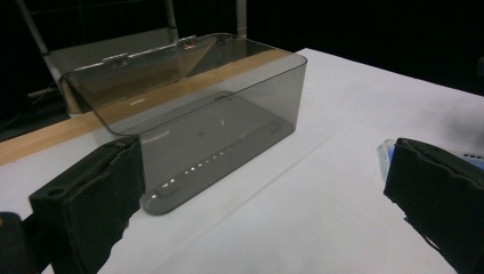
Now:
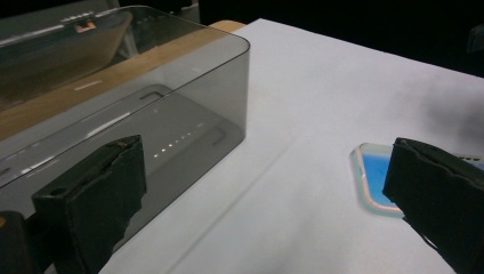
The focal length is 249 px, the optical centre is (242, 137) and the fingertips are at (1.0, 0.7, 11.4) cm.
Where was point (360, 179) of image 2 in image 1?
[384, 163]
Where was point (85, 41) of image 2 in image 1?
[181, 56]
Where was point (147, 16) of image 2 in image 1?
[226, 41]
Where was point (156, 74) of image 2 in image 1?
[227, 83]
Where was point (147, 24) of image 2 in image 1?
[227, 46]
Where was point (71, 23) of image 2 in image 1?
[182, 42]
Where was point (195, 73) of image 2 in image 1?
[259, 80]
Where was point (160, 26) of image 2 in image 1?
[237, 48]
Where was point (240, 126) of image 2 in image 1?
[291, 122]
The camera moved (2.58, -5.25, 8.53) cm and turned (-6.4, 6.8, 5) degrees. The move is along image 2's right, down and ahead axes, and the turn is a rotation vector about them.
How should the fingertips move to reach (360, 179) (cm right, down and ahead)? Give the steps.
Match in image 1: (384, 163)
Lens distortion: small
With the camera's turn undone = (384, 163) rotated by (6.4, -6.8, -5) degrees = (347, 124)
Shift in y = 124 - 179 = -55 px
Pixels from centre = 124 - 137 = -13 px
Depth = (focal length * move down - pixels from centre * move ahead) / shift = (249 * (-5.25) - (-13) * 8.53) / (-55) = (-1307.25 - (-110.89)) / (-55) = -1196.36 / (-55) = 21.8 cm
Right of the camera = (x - centre x) * depth / focal length = (360 - 242) * 21.8 / 249 = 10.3 cm
Down from the camera = (y - centre y) * depth / focal length = (179 - 137) * 21.8 / 249 = 3.7 cm
Offset = (right, down, depth) - fingertips = (10.3, 3.7, 21.8) - (1.0, 0.7, 11.4) = (9.3, 3.0, 10.4) cm
Would closing now pinch that exact spot? no
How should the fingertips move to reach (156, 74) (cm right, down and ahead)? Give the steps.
Match in image 1: (227, 83)
Lens distortion: small
With the camera's turn undone = (227, 83) rotated by (6.4, -6.8, -5) degrees = (190, 55)
Shift in x = 190 - 156 = 34 px
Pixels from centre = 190 - 242 = -52 px
Depth = (focal length * move right - pixels from centre * move ahead) / shift = (249 * 2.58 - (-52) * 8.53) / 34 = (642.42 - (-443.56)) / 34 = 1085.98 / 34 = 31.9 cm
Right of the camera = (x - centre x) * depth / focal length = (156 - 242) * 31.9 / 249 = -11.0 cm
Down from the camera = (y - centre y) * depth / focal length = (74 - 137) * 31.9 / 249 = -8.1 cm
Offset = (right, down, depth) - fingertips = (-11.0, -8.1, 31.9) - (1.0, 0.7, 11.4) = (-12.0, -8.8, 20.5) cm
Would closing now pinch that exact spot? no
